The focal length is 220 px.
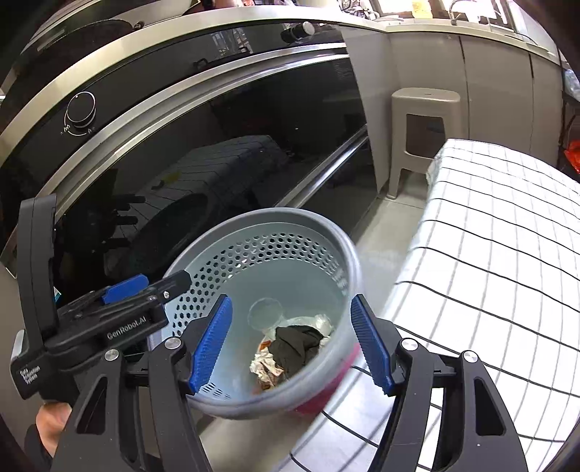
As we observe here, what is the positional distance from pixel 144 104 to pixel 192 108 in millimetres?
76

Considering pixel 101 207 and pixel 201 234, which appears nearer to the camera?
pixel 101 207

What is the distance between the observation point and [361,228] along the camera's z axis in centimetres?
86.2

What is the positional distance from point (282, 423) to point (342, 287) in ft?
1.51

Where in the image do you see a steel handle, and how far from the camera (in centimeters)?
[326, 171], 54.5 centimeters

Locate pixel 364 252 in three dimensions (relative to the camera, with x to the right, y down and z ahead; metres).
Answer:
(0.265, 0.016, 0.784)

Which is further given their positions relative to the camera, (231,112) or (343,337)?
(231,112)

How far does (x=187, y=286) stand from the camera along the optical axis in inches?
6.78

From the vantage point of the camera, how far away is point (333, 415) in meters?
0.13

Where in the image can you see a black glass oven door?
(218, 153)

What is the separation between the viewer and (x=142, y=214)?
26.2 cm

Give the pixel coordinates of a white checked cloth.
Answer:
[489,254]

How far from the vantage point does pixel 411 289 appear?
184 millimetres

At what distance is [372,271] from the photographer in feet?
2.37

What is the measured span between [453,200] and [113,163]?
449mm

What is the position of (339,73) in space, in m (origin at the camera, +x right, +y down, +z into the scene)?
(0.128, -0.470, 0.453)

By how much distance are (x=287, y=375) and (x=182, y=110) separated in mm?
441

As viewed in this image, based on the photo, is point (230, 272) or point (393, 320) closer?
point (393, 320)

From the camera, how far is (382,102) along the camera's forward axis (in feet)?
2.18

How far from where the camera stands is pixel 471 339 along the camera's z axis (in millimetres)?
129
